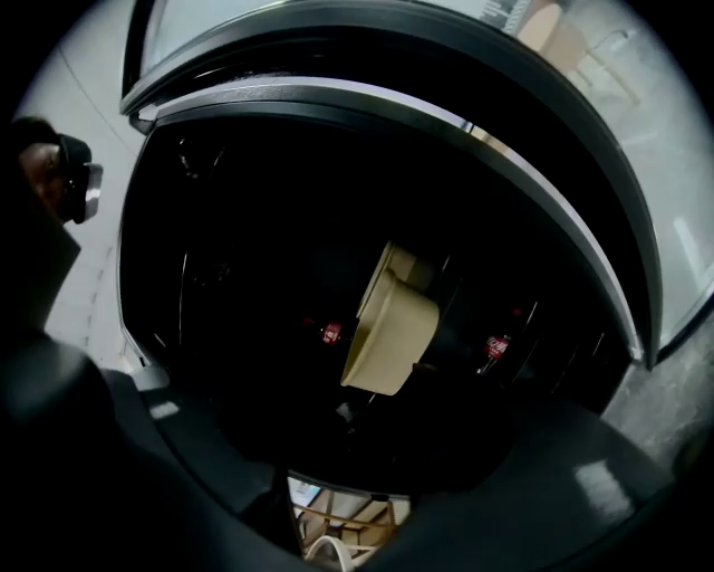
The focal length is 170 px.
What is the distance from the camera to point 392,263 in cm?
29.2

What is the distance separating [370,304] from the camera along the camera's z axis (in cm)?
29.0

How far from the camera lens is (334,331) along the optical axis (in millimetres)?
365

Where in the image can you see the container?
(391, 325)

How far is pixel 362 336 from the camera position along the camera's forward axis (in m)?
0.245

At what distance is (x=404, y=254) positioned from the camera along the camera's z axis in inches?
11.57

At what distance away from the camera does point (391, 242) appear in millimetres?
297
